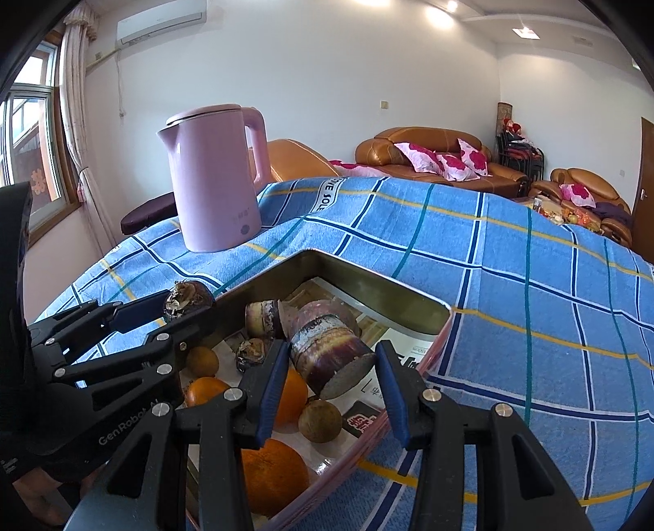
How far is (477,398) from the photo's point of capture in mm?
142

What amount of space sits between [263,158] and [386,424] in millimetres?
441

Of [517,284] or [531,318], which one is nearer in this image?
[531,318]

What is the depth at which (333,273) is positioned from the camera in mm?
239

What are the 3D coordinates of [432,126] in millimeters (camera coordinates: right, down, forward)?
(1247, -1888, 2440)

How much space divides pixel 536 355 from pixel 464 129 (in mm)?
3670

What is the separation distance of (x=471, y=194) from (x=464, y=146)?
111.22 inches

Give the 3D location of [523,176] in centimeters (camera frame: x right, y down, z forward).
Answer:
(246.1, -133.4, 226.9)

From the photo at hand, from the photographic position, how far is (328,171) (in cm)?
102.3

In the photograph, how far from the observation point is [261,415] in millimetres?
69

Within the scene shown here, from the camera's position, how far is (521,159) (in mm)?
2401

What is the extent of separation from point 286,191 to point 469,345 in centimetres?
37.8

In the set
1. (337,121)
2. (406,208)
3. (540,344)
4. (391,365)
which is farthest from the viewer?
(337,121)

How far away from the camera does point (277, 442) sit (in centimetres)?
11.1

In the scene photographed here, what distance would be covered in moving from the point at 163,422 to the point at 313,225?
0.304 m

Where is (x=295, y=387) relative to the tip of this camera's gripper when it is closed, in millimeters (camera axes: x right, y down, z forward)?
(-22, 27, 11)

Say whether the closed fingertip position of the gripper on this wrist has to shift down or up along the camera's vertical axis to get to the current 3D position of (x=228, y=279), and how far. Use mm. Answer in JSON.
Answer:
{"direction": "up", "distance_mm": 39}

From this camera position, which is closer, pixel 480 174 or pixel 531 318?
pixel 531 318

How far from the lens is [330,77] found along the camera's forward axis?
5.794ft

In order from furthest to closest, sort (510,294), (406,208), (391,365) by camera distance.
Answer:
(406,208) → (510,294) → (391,365)

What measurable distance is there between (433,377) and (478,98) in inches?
162.52

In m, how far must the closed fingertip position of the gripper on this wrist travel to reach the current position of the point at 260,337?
0.074

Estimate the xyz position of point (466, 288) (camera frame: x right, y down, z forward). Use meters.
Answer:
(0.143, 0.008, 0.235)

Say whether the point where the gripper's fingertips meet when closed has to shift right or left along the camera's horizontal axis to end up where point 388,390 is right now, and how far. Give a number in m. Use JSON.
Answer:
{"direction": "right", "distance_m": 0.021}

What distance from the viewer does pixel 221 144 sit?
0.281 metres

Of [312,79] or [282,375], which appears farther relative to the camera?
[312,79]

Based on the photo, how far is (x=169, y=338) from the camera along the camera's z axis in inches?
4.10
